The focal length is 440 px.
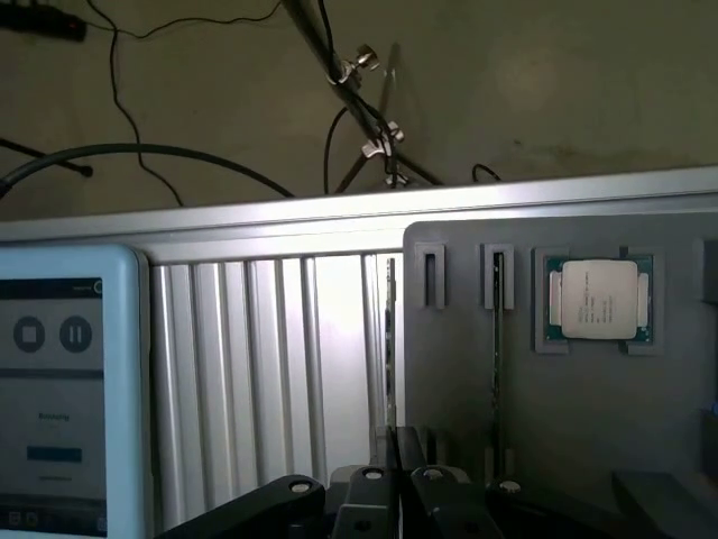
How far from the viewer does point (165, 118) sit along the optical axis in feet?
3.995

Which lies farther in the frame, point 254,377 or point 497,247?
point 254,377

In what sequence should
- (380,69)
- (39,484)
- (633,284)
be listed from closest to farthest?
(633,284) → (39,484) → (380,69)

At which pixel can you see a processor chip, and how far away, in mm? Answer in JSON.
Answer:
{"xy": [597, 297], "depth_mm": 237}

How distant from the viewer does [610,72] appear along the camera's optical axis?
1.036 metres

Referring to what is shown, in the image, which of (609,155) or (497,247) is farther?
(609,155)

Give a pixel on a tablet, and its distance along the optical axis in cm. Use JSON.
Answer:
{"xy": [62, 393], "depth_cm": 28.5}

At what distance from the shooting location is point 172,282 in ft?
0.990

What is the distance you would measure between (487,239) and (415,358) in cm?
8.2

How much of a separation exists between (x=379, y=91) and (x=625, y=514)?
1.065 metres

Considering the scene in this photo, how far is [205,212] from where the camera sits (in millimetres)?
297

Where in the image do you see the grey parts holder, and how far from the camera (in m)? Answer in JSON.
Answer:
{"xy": [561, 393], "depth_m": 0.254}

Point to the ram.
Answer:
[389,338]

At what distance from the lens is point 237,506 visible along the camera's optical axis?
0.091 m

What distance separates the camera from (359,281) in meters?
0.281

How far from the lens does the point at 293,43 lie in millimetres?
1150

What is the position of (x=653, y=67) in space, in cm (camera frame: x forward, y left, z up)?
(102.0, -69.0, 48.3)

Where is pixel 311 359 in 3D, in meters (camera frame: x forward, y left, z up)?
(0.287, 0.031, -0.055)

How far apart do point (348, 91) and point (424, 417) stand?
0.354m

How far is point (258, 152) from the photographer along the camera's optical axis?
1168 millimetres

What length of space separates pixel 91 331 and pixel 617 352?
32.0cm
